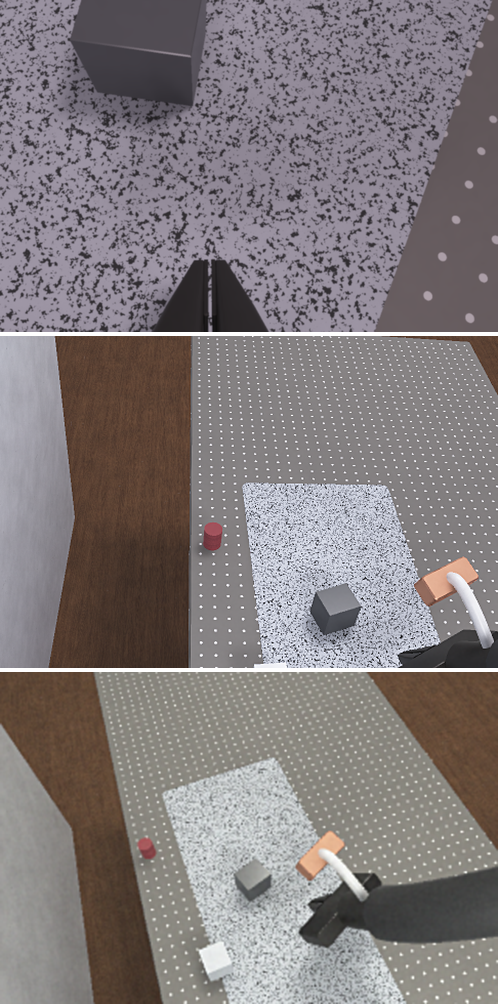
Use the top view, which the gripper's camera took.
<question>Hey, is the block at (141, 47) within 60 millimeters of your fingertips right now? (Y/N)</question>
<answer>N</answer>
